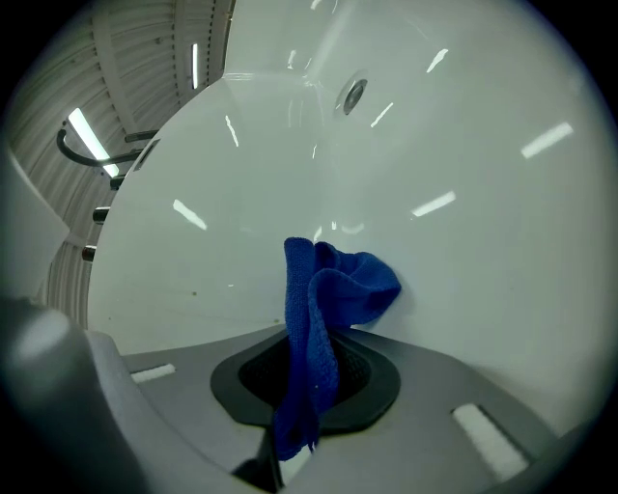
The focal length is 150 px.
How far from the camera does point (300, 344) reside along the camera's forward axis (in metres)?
0.078

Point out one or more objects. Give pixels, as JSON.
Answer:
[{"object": "blue cloth", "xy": [324, 309]}]

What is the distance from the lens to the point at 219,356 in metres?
0.051

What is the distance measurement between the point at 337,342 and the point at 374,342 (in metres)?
0.021

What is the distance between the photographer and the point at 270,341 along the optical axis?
0.232 ft

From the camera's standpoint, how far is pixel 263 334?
3.09 inches

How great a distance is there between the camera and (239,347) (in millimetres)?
61

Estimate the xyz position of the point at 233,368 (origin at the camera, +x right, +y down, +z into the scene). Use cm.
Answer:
(-3.1, 4.8, 4.5)

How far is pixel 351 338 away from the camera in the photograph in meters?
0.075

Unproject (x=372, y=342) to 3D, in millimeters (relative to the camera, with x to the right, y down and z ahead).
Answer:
(34, 51, 69)

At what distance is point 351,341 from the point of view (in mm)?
72

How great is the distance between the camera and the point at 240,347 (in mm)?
61
